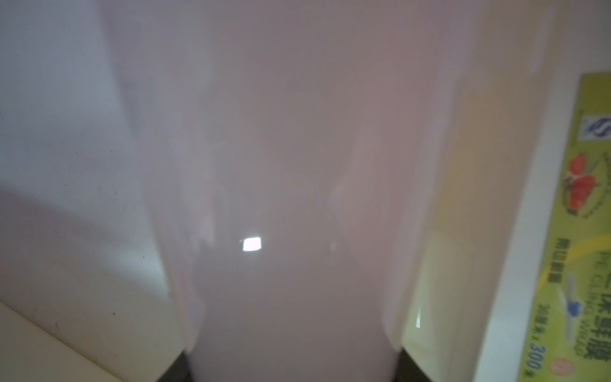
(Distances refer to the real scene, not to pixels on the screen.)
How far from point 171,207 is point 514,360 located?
242 millimetres

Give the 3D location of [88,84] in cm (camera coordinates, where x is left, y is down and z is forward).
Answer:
(16.1, -7.7, 16.5)

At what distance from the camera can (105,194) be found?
18.1 cm

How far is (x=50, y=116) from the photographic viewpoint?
18.1 cm

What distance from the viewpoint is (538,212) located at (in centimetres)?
10.8

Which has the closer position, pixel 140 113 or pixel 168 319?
pixel 140 113

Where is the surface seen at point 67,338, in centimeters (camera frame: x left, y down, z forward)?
(25.1, 15.2, 23.4)

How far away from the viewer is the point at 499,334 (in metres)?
0.123

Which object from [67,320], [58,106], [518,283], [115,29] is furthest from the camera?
[67,320]

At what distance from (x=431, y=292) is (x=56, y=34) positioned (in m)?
0.318

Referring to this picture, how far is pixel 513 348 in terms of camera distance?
0.123 meters

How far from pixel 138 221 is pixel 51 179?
0.324 ft

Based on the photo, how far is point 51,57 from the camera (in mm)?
169

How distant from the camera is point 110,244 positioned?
7.47 inches

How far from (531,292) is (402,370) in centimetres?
10.0

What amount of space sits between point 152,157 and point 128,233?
68 mm

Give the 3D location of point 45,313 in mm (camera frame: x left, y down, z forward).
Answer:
(277, 126, 235)

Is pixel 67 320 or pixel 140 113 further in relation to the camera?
pixel 67 320

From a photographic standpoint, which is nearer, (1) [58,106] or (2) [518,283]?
(2) [518,283]

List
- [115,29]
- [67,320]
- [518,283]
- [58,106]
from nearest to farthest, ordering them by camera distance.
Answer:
[518,283] < [115,29] < [58,106] < [67,320]

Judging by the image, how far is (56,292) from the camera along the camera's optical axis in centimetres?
22.3

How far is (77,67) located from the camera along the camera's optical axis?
16.5cm
